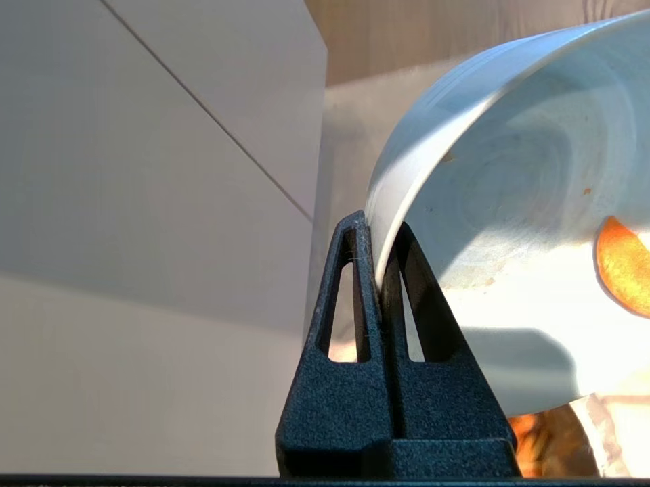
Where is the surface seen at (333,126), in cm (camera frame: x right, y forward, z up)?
(1.6, 86.0, 22.6)

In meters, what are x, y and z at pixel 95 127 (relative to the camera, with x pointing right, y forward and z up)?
(-0.166, 0.322, 0.084)

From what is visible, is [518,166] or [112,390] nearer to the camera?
[518,166]

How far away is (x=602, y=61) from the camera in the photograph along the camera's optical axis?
0.417ft

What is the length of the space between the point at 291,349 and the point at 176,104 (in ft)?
1.148

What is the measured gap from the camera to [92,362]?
0.306 metres

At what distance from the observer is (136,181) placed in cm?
35.8

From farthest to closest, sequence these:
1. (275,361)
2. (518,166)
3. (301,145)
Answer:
1. (301,145)
2. (275,361)
3. (518,166)

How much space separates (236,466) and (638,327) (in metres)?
0.415

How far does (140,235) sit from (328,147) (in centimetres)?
54.0

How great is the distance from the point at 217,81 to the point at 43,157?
0.788ft

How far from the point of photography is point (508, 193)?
0.567ft

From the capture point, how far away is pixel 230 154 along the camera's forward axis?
0.495 meters

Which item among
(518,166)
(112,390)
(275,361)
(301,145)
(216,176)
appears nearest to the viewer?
(518,166)

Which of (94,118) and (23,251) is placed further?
(94,118)

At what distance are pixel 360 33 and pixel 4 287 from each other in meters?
0.873

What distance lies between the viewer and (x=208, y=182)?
1.484 ft

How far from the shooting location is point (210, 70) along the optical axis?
1.534 feet

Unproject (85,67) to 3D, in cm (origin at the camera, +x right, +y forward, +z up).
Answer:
(-17.1, 31.8, 12.5)

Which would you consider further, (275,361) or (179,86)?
(275,361)

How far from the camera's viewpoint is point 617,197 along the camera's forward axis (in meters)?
0.164

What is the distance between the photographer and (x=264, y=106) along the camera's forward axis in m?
0.582

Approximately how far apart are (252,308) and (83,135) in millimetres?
270
